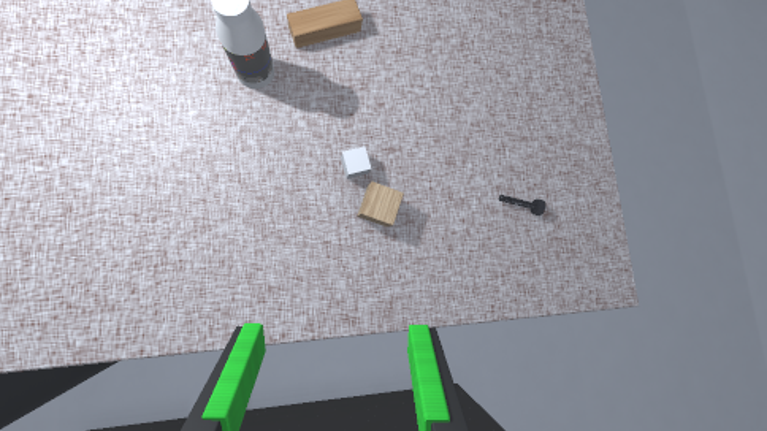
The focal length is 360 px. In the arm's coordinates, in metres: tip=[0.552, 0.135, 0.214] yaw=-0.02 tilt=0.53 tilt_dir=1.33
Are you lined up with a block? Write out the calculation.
Block: at (355, 162)
Where the gripper would land: (323, 277)
Error right in the picture ≈ 0.031 m
Error up in the picture ≈ 0.122 m
Picture right, in the arm's axes = (cos(yaw), sin(yaw)) = (cos(-0.02), sin(-0.02)) = (1.000, -0.020)
Picture up, in the arm's axes = (-sin(yaw), cos(yaw)) = (0.020, 1.000)
Move = error right × picture right + error up × picture up = 0.031 × (1.000, -0.020) + 0.122 × (0.020, 1.000) = (0.033, 0.121) m
Target = tip + move = (0.552, 0.135) + (0.033, 0.121) = (0.585, 0.256) m
Distance to move = √(0.033² + 0.121²) = 0.125 m
Lined up (within 0.02 m)? 0.125 ≥ 0.02, so no
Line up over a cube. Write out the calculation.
Cube: at (381, 205)
Where the gripper would land: (323, 277)
Error right in the picture ≈ 0.057 m
Error up in the picture ≈ 0.075 m
Picture right, in the arm's axes = (cos(yaw), sin(yaw)) = (cos(-0.02), sin(-0.02)) = (1.000, -0.020)
Picture up, in the arm's axes = (-sin(yaw), cos(yaw)) = (0.020, 1.000)
Move = error right × picture right + error up × picture up = 0.057 × (1.000, -0.020) + 0.075 × (0.020, 1.000) = (0.059, 0.074) m
Target = tip + move = (0.552, 0.135) + (0.059, 0.074) = (0.611, 0.209) m
Distance to move = √(0.059² + 0.074²) = 0.095 m
Lined up before moving (within 0.02 m)? 0.095 ≥ 0.02, so no
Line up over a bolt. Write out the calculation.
Bolt: at (533, 206)
Where the gripper would land: (323, 277)
Error right in the picture ≈ 0.238 m
Error up in the picture ≈ 0.079 m
Picture right, in the arm's axes = (cos(yaw), sin(yaw)) = (cos(-0.02), sin(-0.02)) = (1.000, -0.020)
Picture up, in the arm's axes = (-sin(yaw), cos(yaw)) = (0.020, 1.000)
Move = error right × picture right + error up × picture up = 0.238 × (1.000, -0.020) + 0.079 × (0.020, 1.000) = (0.240, 0.074) m
Target = tip + move = (0.552, 0.135) + (0.240, 0.074) = (0.792, 0.209) m
Distance to move = √(0.240² + 0.074²) = 0.251 m
Lined up before moving (within 0.02 m)? 0.251 ≥ 0.02, so no
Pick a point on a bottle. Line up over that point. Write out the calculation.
Bottle: at (243, 35)
Where the gripper would land: (323, 277)
Error right in the picture ≈ -0.077 m
Error up in the picture ≈ 0.215 m
Picture right, in the arm's axes = (cos(yaw), sin(yaw)) = (cos(-0.02), sin(-0.02)) = (1.000, -0.020)
Picture up, in the arm's axes = (-sin(yaw), cos(yaw)) = (0.020, 1.000)
Move = error right × picture right + error up × picture up = -0.077 × (1.000, -0.020) + 0.215 × (0.020, 1.000) = (-0.073, 0.217) m
Target = tip + move = (0.552, 0.135) + (-0.073, 0.217) = (0.479, 0.352) m
Distance to move = √((-0.073)² + 0.217²) = 0.229 m
Lined up before moving (within 0.02 m)? 0.229 ≥ 0.02, so no
